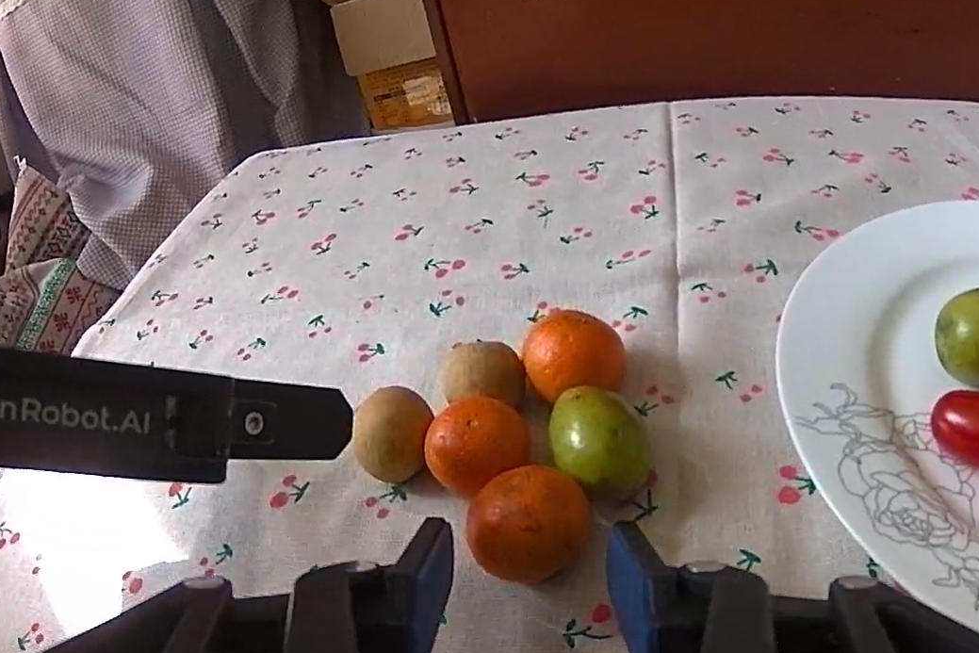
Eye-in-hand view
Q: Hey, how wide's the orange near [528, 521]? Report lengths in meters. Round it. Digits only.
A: 0.03
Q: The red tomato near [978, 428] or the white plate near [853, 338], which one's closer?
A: red tomato
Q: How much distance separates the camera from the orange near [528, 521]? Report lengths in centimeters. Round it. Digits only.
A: 16
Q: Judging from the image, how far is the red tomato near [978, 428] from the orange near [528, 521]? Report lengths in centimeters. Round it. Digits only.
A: 12
